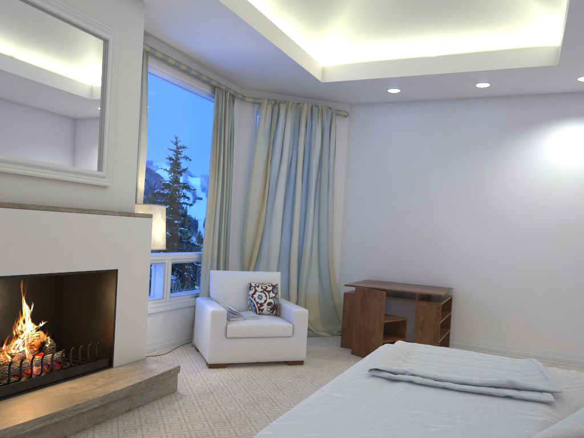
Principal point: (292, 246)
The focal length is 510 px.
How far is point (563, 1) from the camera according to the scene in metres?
3.55

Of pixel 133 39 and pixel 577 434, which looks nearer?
pixel 577 434

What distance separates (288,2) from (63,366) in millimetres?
3044

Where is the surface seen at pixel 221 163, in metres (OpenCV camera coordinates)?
(-0.66, -0.77, 4.74)

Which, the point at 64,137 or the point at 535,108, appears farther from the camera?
the point at 535,108

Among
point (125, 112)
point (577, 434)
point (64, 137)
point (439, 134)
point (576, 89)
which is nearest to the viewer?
point (577, 434)

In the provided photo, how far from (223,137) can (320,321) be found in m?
2.16

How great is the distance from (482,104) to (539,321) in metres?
2.17

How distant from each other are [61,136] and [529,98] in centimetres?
415

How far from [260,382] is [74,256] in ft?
5.02

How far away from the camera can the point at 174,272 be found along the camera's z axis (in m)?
4.40

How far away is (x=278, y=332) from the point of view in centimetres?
396

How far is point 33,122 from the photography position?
8.56 ft

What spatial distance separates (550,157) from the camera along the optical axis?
4.73 m

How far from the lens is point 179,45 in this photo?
4.04 m

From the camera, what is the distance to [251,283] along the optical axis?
4.29 meters

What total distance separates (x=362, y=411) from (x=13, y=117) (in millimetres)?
2176

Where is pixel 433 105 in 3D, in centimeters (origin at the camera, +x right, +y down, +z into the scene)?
(145, -144, 518)

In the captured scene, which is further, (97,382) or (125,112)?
(125,112)

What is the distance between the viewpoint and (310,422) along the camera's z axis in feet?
4.94

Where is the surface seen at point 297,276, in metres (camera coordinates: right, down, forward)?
(0.06, 0.33, 5.36)

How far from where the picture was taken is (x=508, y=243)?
16.0 ft

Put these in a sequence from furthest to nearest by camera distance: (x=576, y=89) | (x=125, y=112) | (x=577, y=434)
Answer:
(x=576, y=89)
(x=125, y=112)
(x=577, y=434)
